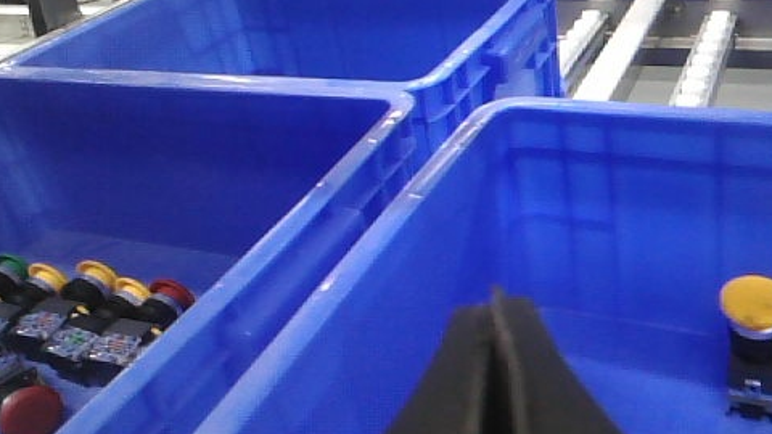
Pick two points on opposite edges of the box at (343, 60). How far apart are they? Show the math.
True size: about 45.1 cm
Opposite edges: (87, 67), (555, 56)
Apparent size = sqrt((555 - 87)^2 + (67 - 56)^2) = 468 px
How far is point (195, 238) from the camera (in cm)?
67.0
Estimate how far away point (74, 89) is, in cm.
63.3
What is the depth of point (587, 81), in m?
0.867
